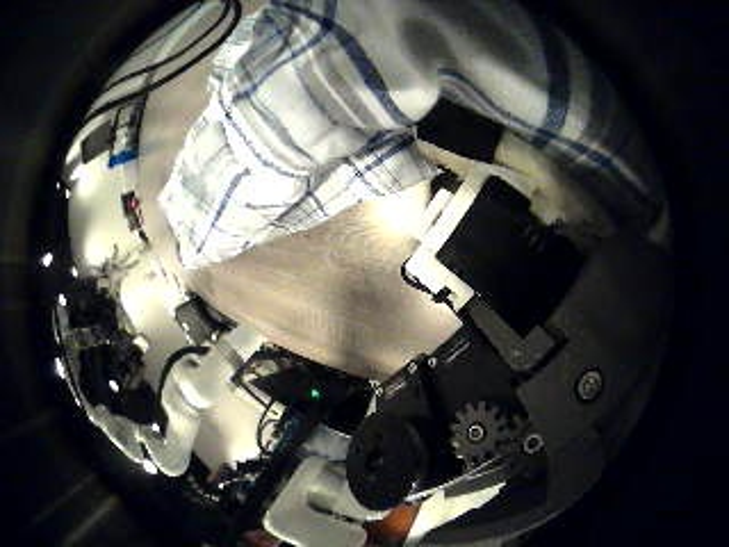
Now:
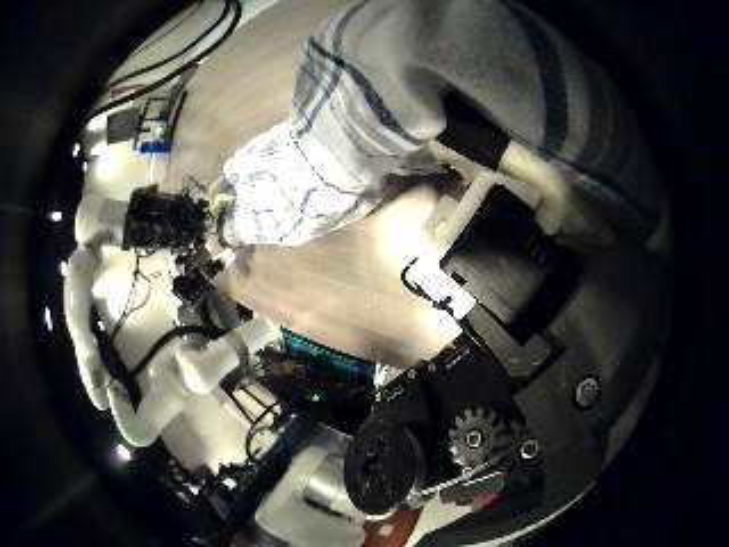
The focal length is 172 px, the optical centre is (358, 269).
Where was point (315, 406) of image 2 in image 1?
[314, 406]
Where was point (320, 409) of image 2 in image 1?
[319, 408]
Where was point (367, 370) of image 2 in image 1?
hidden
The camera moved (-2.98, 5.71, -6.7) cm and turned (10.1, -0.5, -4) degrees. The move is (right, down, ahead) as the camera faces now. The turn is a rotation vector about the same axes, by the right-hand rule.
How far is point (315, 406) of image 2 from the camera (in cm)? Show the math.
In image 1: (314, 406)
Lens distortion: too large to triangulate
Depth ≈ 38.8 cm
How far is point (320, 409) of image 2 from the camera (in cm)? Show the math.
In image 1: (319, 408)
Lens distortion: too large to triangulate
Depth ≈ 38.4 cm
